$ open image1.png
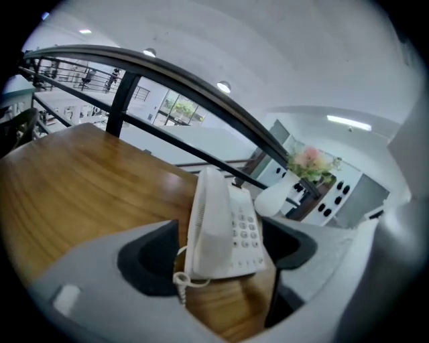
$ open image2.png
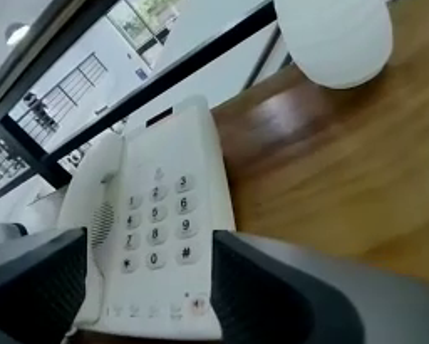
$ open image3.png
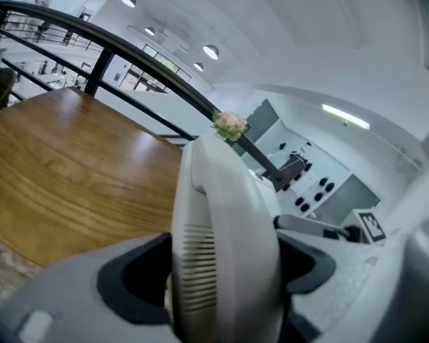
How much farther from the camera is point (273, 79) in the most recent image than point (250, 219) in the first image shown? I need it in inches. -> 72.9 in
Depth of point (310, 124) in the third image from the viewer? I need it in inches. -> approximately 117.6 in
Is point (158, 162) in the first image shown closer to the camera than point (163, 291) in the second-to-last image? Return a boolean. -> false
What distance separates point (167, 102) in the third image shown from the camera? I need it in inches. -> approximately 71.8 in
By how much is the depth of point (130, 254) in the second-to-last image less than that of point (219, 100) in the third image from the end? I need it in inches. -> 4.4 in
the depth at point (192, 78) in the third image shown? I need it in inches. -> approximately 198.4 in
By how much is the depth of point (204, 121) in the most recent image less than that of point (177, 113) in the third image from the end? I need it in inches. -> 130.3 in
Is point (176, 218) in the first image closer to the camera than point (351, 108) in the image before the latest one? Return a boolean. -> true
